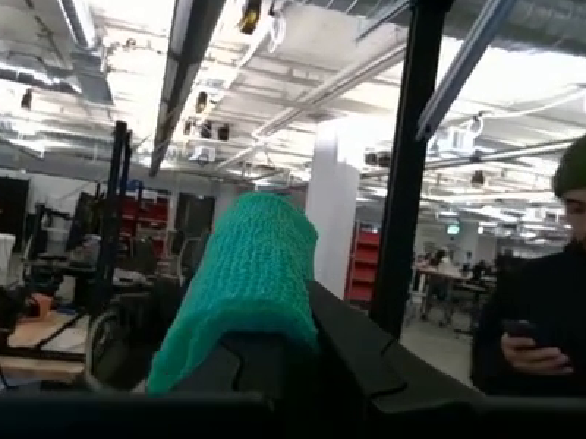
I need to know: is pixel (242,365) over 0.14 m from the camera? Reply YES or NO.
NO
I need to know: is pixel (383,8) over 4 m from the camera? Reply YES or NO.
NO
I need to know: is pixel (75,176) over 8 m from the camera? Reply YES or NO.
NO
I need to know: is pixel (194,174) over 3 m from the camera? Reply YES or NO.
YES
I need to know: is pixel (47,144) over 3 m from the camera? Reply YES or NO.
YES
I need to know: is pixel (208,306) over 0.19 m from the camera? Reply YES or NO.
NO
